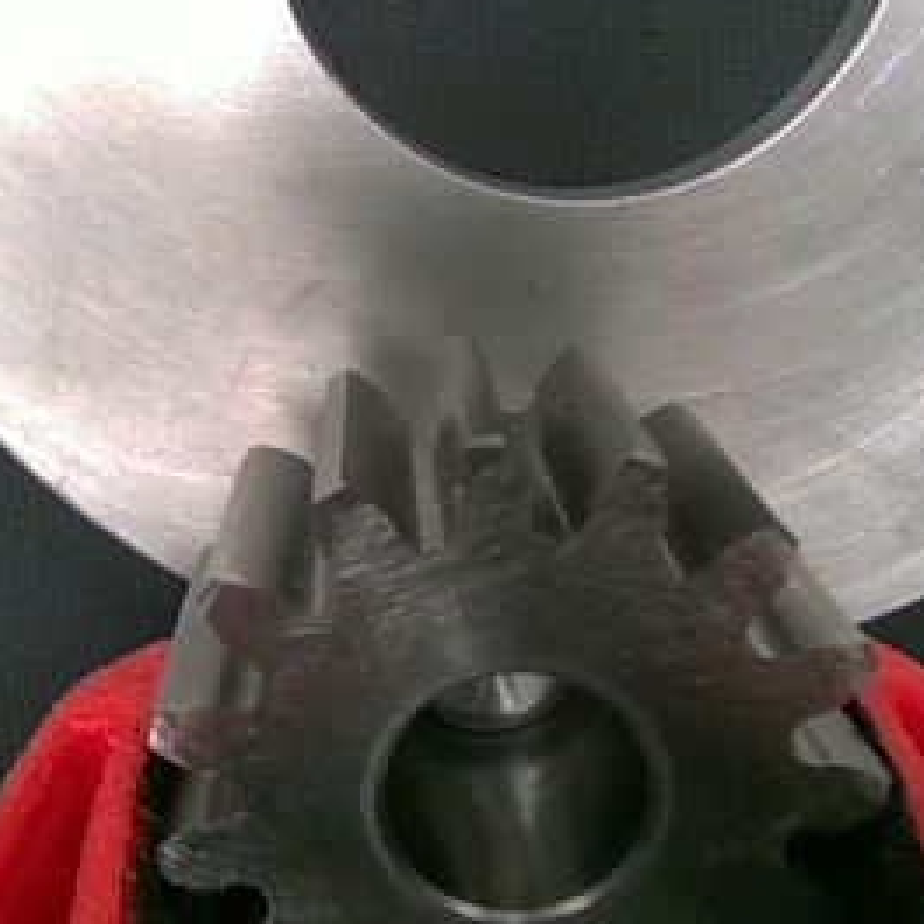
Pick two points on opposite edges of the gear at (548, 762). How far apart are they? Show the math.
Physical span ≈ 3.4 cm
Edge pixels: (205, 566), (740, 871)
Apparent span = √((740 − 205)² + (871 − 566)²) = 616 px
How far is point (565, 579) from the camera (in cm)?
7.2
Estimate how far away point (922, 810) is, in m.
0.072
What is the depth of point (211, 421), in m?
0.119
